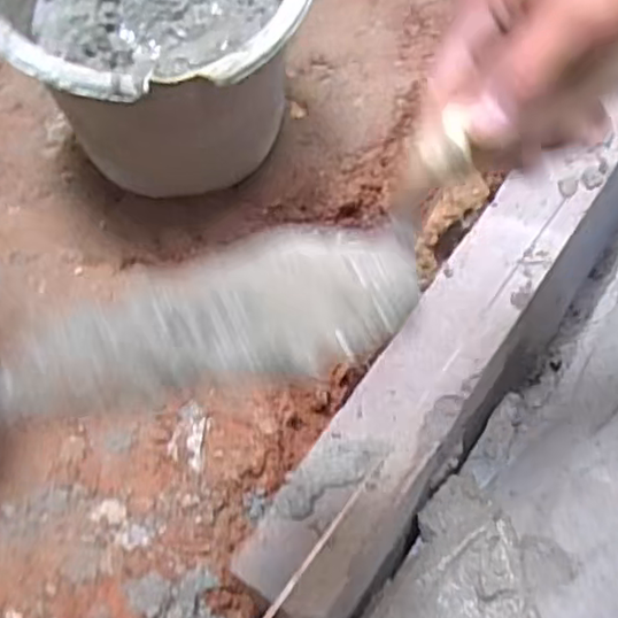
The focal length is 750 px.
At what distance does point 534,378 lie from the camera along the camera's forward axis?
753 mm

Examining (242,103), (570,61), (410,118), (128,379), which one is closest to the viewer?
(128,379)

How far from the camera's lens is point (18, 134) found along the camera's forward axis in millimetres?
814

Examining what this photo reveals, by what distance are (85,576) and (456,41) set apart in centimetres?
44.9

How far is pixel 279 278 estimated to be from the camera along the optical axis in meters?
0.324

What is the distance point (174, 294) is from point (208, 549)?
0.337 metres

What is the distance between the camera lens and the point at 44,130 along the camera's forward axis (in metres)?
0.799

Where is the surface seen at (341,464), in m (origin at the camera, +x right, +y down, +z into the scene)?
(0.023, 0.110, 0.525)

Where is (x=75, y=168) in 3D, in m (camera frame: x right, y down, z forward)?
(-0.228, -0.137, 0.751)

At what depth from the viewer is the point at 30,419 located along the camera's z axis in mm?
270

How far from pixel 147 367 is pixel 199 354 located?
18mm

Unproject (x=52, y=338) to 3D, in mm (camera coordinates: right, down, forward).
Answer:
(-90, 11, 267)

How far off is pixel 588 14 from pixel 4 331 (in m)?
0.551

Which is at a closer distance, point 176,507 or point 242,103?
point 176,507

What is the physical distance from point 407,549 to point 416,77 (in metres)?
0.474

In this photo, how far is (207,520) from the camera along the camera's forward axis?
565 mm

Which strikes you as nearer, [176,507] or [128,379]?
[128,379]

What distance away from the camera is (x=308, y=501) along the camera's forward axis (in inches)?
20.12

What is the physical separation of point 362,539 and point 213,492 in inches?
5.11

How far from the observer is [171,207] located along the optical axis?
0.713 meters

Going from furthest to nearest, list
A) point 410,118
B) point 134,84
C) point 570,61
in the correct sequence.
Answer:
point 410,118, point 134,84, point 570,61

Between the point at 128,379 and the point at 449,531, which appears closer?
the point at 128,379

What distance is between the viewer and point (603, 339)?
0.634 m
